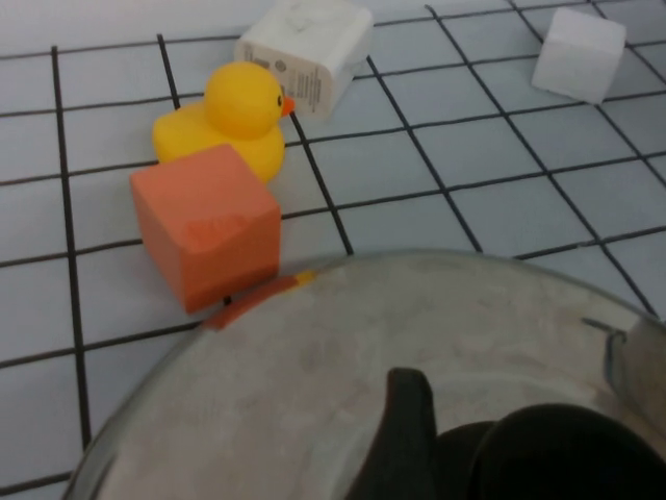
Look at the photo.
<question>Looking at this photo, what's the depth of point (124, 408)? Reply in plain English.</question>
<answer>Its depth is about 8.2 inches.</answer>
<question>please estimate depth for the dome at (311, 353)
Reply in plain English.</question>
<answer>Roughly 8.8 inches from the viewpoint.</answer>
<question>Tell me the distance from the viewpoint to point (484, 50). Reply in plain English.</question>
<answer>About 15.1 inches.</answer>
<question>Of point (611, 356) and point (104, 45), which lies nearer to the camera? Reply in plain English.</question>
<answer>Pretty sure it's point (611, 356).</answer>
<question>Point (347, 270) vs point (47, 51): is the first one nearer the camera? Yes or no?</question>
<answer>yes</answer>
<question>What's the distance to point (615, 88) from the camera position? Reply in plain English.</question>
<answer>About 14.5 inches from the camera.</answer>
